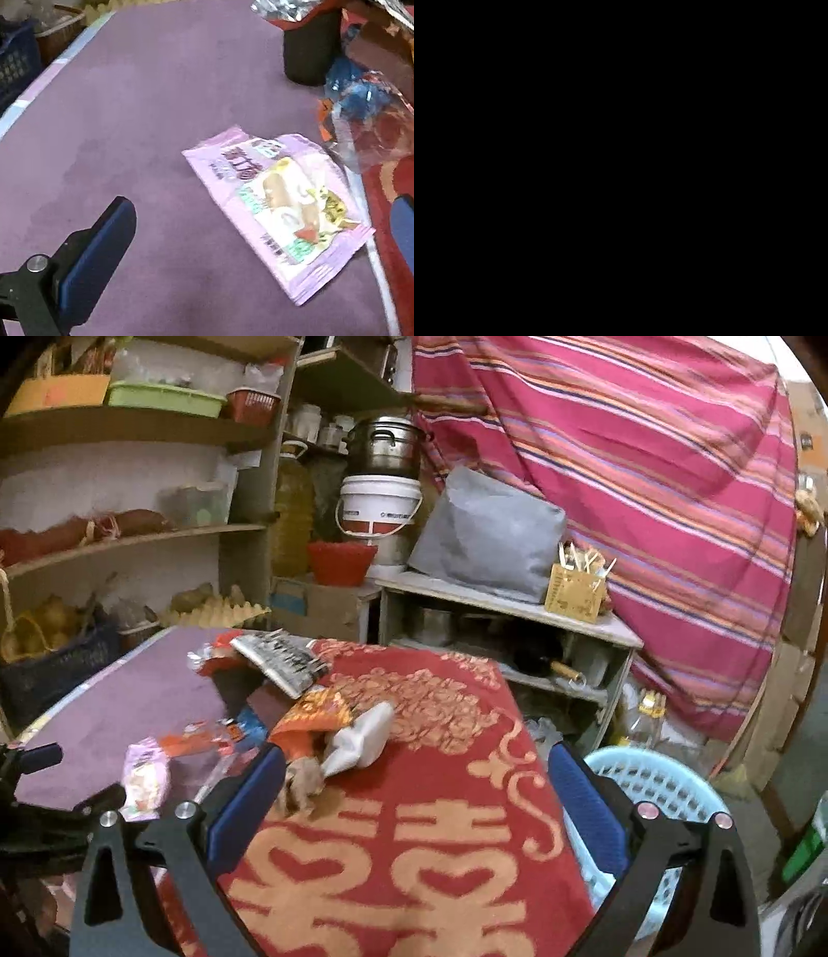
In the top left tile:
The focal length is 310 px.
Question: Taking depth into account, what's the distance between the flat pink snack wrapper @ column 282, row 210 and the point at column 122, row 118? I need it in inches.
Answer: 7.0

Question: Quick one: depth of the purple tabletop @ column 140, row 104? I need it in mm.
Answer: 289

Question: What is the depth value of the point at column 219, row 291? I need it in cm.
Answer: 16.0

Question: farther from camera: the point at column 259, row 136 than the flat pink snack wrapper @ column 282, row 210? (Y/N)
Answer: Y

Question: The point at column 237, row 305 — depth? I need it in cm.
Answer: 15.3

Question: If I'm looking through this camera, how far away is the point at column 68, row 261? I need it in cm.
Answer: 7.9

